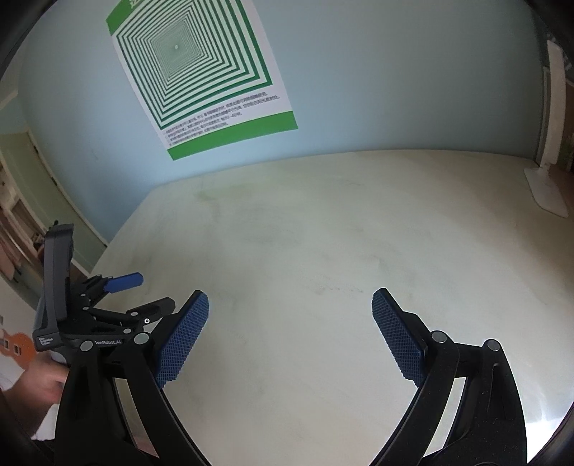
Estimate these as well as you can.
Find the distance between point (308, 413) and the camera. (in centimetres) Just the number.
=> 17.2
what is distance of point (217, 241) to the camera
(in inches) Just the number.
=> 16.4
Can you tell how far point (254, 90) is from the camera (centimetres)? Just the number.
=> 45.6
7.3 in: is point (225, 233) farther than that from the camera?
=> yep
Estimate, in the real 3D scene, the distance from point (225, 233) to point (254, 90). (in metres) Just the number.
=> 0.356
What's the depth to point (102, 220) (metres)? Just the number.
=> 1.441
